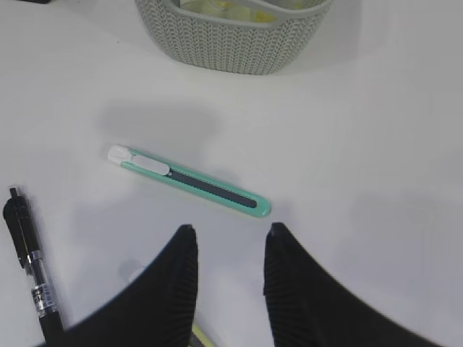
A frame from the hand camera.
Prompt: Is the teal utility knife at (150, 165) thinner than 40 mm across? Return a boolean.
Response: true

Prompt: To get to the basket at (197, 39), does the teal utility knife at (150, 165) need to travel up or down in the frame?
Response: up

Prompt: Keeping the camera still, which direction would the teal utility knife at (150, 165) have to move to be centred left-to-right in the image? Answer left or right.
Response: right

